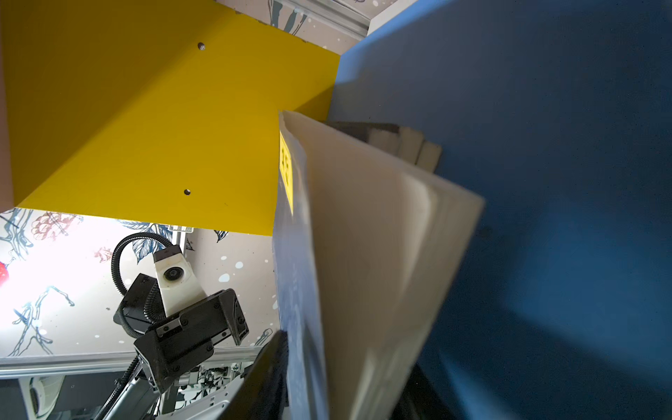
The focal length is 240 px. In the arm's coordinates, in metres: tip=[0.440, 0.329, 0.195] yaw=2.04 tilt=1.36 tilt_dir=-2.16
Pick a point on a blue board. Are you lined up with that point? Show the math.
Blue board: at (563, 181)
Where the gripper would land, going straight down: (332, 341)
Error right in the picture ≈ 0.078 m
Error up in the picture ≈ 0.029 m
Picture right, in the arm's axes = (cos(yaw), sin(yaw)) = (cos(2.04), sin(2.04)) = (-0.452, 0.892)
Picture up, in the arm's axes = (-sin(yaw), cos(yaw)) = (-0.892, -0.452)
Move = error right × picture right + error up × picture up = 0.078 × (-0.452, 0.892) + 0.029 × (-0.892, -0.452) = (-0.061, 0.056) m
Goal = tip + move = (0.440, 0.329) + (-0.061, 0.056) = (0.379, 0.385) m
Length of the move = √((-0.061)² + 0.056²) = 0.083 m
Lined up (within 0.02 m)? 0.083 ≥ 0.02, so no
